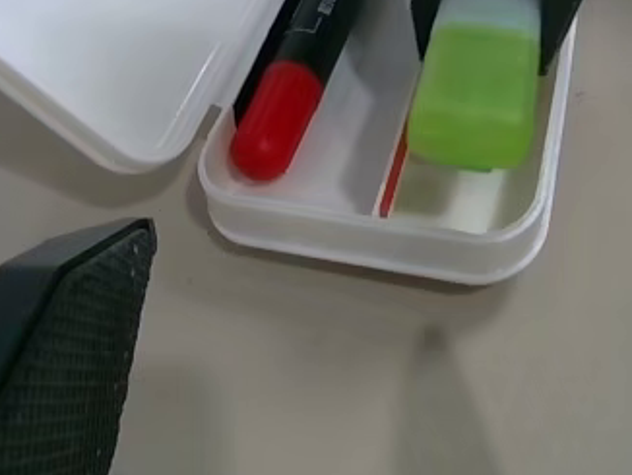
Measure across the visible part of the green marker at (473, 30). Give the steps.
Real span ≈ 2.5 cm
Endpoints: (434, 25), (540, 40)
Span in pixels = sqrt((540 - 434)^2 + (40 - 25)^2) = 107 px
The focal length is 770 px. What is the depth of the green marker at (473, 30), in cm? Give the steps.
Depth = focal length * real span / span in pixels = 770 * 2.5 / 107 = 18.0 cm
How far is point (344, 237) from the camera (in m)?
0.178
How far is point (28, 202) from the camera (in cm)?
20.8
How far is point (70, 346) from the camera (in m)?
0.073
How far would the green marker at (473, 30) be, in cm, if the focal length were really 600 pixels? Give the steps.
Depth = focal length * real span / span in pixels = 600 * 2.5 / 107 = 14.0 cm
